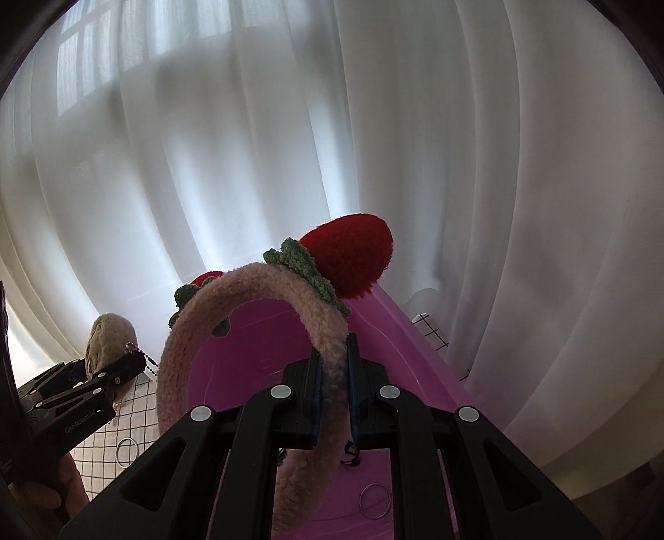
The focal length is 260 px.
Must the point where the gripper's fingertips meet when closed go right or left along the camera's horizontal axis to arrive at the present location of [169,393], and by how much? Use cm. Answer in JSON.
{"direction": "left", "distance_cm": 9.0}

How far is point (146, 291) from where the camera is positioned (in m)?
0.33

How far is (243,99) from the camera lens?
242 millimetres

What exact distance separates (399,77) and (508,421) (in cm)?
42.7

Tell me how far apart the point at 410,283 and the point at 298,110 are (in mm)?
290

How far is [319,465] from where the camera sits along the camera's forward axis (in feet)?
0.26

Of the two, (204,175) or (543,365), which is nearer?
(543,365)

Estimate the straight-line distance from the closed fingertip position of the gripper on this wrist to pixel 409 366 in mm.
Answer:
124

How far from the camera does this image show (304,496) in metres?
0.07

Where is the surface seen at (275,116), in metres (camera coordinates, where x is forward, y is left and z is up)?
(0.259, 0.068, 0.196)

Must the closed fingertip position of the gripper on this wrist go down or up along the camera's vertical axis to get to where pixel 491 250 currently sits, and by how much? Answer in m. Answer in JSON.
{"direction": "up", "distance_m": 0.066}

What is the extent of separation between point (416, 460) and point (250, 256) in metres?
0.36

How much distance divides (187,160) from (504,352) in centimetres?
44.3

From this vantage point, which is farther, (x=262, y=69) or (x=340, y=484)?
(x=340, y=484)

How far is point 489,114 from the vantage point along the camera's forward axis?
172mm

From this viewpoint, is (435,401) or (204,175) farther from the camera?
(204,175)

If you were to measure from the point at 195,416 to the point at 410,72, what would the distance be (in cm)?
34.1

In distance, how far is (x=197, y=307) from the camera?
124 mm

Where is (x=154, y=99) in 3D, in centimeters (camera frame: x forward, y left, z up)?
(20.5, 22.7, 22.9)

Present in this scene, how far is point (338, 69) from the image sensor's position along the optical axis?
0.26 m

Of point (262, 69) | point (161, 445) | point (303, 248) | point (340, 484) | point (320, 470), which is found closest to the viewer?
point (161, 445)

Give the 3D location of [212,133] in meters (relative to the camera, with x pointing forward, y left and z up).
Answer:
(0.258, 0.150, 0.183)

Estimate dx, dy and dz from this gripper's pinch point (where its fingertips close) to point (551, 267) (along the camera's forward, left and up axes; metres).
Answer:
(0.033, -0.191, 0.046)

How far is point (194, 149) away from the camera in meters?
0.26

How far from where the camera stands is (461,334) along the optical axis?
1.027 feet

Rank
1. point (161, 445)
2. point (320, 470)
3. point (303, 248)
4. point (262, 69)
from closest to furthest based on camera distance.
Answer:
1. point (161, 445)
2. point (320, 470)
3. point (303, 248)
4. point (262, 69)

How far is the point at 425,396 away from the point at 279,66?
39.0 cm
